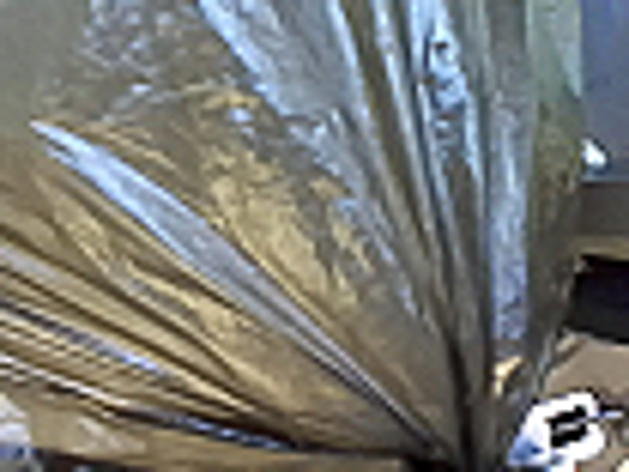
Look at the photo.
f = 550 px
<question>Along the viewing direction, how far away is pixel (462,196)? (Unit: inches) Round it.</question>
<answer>5 inches.</answer>
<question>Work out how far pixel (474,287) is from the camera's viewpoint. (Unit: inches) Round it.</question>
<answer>5 inches.</answer>
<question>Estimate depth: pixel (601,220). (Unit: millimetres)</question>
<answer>186 millimetres.</answer>
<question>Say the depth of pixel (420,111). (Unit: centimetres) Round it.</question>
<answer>13 centimetres.</answer>
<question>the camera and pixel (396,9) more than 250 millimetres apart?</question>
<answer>No.</answer>
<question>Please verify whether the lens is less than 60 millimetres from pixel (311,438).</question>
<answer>No.</answer>
